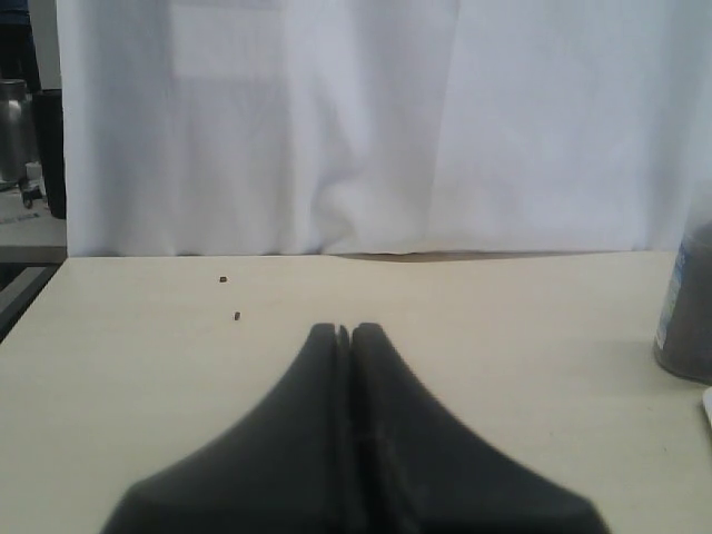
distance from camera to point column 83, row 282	537 mm
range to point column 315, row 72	550 mm
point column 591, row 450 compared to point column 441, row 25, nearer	point column 591, row 450
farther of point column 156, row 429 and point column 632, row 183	point column 632, row 183
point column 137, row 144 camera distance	551 mm
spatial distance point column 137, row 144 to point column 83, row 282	145 mm
